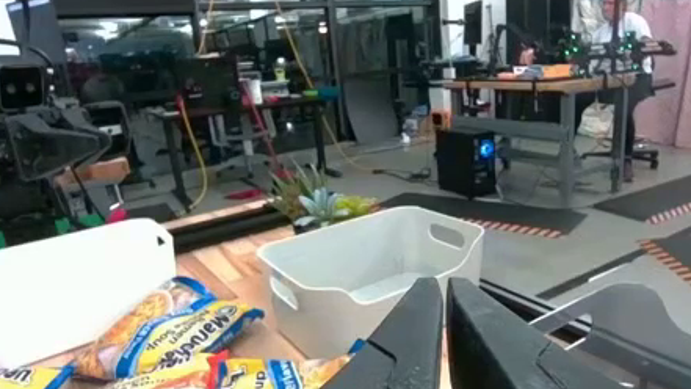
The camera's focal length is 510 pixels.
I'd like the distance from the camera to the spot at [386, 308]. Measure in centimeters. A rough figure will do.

about 42 centimeters

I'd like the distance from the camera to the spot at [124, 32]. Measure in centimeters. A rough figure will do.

about 404 centimeters

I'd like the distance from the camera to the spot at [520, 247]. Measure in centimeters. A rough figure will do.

about 265 centimeters

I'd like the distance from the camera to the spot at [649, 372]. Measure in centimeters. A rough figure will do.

about 32 centimeters

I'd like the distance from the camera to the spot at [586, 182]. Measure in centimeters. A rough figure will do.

about 353 centimeters

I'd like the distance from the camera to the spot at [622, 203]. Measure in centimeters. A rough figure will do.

about 311 centimeters

